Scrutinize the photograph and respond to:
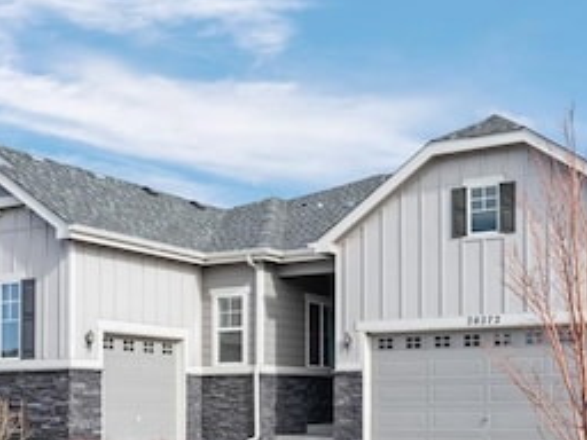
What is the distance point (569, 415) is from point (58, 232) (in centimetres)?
1048

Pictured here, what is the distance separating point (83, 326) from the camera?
823 inches

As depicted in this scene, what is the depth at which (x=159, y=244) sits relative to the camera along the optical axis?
22.5 metres

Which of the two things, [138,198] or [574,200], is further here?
[138,198]

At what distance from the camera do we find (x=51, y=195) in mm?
21711

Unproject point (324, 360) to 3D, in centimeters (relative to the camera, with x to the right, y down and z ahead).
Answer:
(75, 340, 2465)

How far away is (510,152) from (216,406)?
28.8ft

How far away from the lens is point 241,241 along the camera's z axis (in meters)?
24.5

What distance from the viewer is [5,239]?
72.7ft

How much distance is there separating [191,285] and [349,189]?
530 centimetres

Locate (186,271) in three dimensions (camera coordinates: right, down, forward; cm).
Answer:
(-245, 120, 2378)

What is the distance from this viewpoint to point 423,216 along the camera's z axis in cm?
2025

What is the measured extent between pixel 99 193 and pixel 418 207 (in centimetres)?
764

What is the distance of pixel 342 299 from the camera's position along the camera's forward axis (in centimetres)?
2101

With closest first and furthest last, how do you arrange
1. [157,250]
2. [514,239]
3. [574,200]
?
1. [574,200]
2. [514,239]
3. [157,250]

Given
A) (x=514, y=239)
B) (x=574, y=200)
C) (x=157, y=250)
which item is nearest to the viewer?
(x=574, y=200)

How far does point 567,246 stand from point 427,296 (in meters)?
13.0

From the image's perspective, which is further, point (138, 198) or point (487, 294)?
point (138, 198)

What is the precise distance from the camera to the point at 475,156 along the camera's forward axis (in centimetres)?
1985

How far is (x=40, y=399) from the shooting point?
2090cm

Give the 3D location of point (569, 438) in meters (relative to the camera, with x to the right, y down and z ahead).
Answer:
(2.02, 1.59, 7.38)

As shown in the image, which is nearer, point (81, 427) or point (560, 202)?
point (560, 202)

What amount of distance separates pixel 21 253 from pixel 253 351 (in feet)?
17.8
